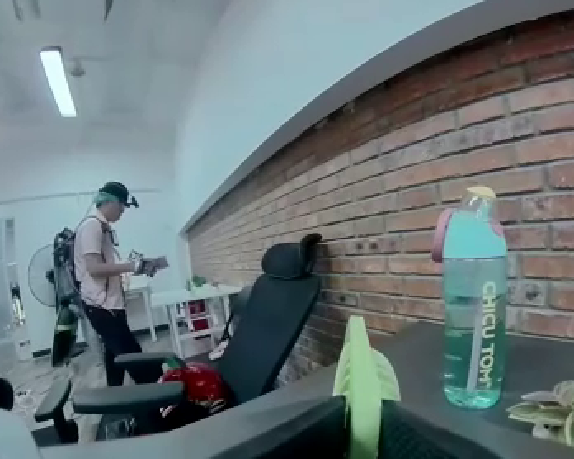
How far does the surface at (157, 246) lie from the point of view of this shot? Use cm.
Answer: 392.2 cm.
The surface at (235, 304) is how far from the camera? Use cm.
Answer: 167.3 cm.
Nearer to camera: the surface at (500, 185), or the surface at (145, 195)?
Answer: The surface at (500, 185).
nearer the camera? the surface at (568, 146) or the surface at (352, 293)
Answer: The surface at (568, 146).
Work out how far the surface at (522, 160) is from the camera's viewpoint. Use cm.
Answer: 36.0 cm.
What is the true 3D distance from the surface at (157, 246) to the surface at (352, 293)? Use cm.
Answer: 383.6 cm.
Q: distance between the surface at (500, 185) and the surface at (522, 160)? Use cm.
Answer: 6.9 cm.
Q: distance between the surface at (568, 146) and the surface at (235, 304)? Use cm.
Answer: 177.6 cm.
